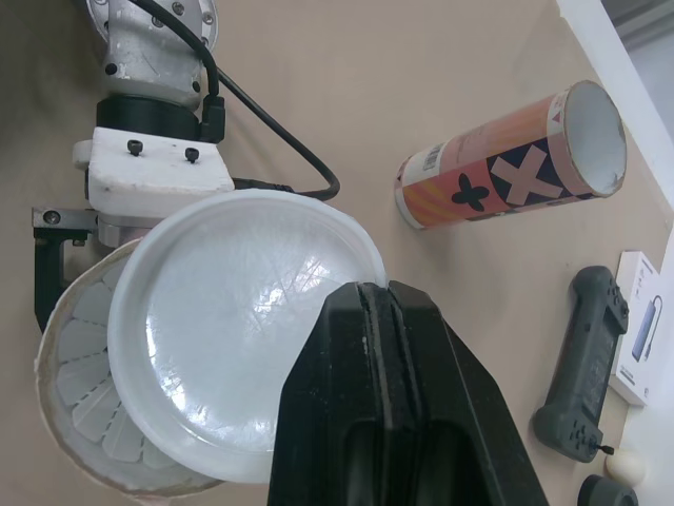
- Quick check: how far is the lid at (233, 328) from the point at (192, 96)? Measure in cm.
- about 14.5 centimeters
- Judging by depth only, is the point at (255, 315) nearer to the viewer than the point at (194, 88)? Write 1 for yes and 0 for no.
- 1
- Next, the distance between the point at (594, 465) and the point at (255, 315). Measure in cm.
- about 56.9 centimeters
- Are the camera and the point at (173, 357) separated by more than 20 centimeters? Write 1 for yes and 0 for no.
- 0
